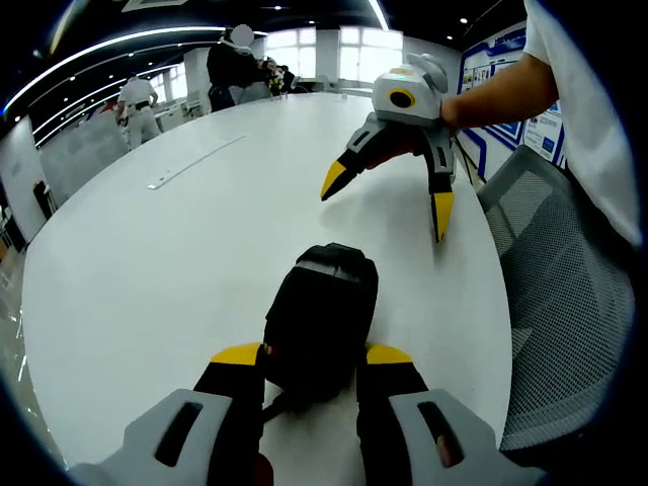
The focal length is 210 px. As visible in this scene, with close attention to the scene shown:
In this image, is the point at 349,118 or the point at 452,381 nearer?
the point at 452,381

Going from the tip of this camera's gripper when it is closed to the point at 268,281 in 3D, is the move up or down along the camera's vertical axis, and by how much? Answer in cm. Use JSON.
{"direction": "up", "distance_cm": 2.5}

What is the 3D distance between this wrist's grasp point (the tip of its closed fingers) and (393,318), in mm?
84

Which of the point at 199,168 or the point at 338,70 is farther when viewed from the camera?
the point at 338,70

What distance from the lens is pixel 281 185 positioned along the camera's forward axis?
320mm

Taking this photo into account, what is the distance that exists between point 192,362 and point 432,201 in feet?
0.895

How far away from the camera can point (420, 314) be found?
0.579ft

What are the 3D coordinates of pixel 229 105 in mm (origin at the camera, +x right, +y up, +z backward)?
(-616, 963, -1131)

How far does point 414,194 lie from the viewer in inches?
12.56

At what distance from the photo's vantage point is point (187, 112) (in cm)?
331.5

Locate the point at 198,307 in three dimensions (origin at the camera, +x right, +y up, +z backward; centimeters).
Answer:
(-11.2, -5.6, -17.1)

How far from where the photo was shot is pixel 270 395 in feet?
0.400

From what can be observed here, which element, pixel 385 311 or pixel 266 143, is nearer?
pixel 385 311

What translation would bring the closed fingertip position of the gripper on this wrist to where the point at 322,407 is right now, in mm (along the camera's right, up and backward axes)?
(-2, -52, -2)

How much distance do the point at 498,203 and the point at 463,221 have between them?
0.147 metres

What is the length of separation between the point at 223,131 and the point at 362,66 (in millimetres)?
5273

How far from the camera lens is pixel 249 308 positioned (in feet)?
0.582

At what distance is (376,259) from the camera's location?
8.65 inches

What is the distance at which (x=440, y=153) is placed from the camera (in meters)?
0.193

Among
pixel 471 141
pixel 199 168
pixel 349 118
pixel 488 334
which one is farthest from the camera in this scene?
pixel 471 141

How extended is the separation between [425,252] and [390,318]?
10.2 centimetres

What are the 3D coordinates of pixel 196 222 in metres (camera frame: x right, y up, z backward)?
(-0.167, 0.034, -0.256)

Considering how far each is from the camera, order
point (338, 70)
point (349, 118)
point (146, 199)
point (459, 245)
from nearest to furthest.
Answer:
point (459, 245)
point (146, 199)
point (349, 118)
point (338, 70)

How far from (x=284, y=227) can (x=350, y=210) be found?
9.2 centimetres

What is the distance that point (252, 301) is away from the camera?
183mm

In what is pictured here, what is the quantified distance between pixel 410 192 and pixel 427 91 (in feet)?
0.644

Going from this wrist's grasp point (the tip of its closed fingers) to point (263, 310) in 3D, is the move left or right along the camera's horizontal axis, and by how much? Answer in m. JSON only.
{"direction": "left", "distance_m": 0.053}
